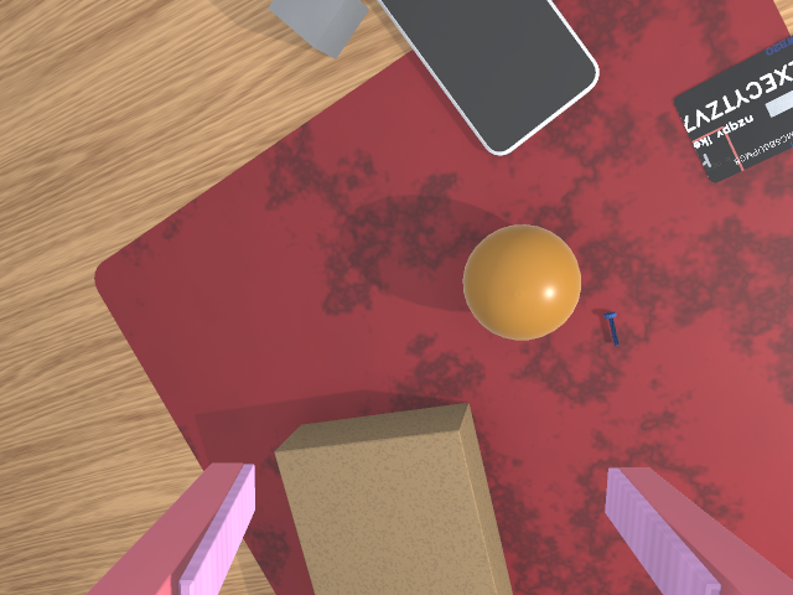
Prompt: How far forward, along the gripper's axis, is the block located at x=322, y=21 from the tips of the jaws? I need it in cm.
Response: 23.8 centimetres

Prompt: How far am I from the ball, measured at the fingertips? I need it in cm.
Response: 19.6 centimetres

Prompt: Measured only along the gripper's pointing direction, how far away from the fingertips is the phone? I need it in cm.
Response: 24.0 centimetres

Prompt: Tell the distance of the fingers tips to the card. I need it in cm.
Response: 30.3 centimetres

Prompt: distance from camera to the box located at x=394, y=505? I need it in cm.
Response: 37.1 centimetres

